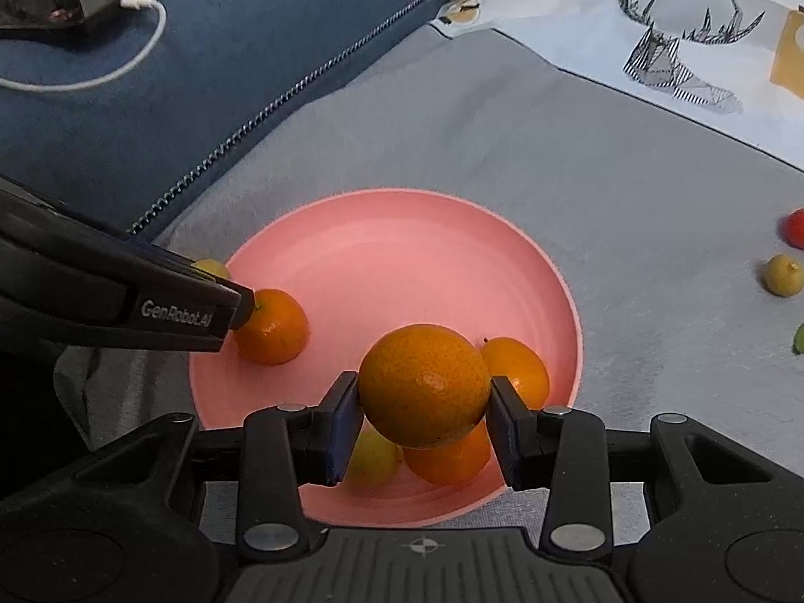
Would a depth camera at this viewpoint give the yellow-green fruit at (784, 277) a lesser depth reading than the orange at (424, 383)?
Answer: no
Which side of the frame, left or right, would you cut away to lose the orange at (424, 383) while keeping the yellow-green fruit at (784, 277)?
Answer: left
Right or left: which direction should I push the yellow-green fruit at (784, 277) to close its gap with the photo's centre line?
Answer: left
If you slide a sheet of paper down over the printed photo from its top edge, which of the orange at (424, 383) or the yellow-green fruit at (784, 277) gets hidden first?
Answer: the yellow-green fruit
